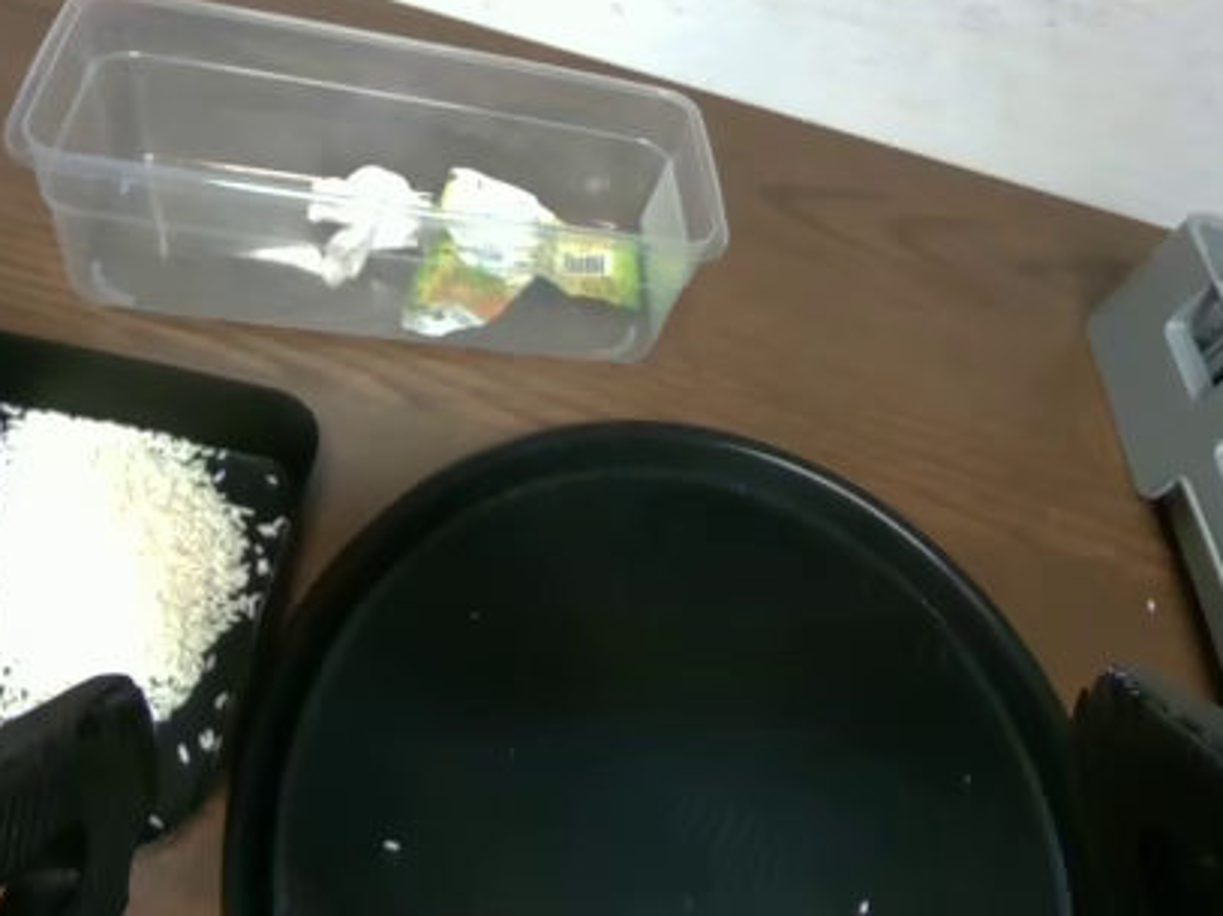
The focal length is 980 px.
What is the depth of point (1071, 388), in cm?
62.8
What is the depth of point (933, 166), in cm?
74.9
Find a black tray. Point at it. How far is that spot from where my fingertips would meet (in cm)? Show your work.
Where the fingertips would meet: pixel (608, 721), depth ≈ 9.5 cm
Black tray: pixel (653, 692), depth ≈ 42.0 cm
Ahead = object depth - fingertip depth = 42.0 - 9.5 = 32.5 cm
Right of the fingertips ≈ 1.6 cm
Down from the fingertips ≈ 10.2 cm
Distance = √(ahead² + right² + down²) = √(32.5² + 1.6² + 10.2²) = 34.1 cm
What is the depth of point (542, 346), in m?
0.518
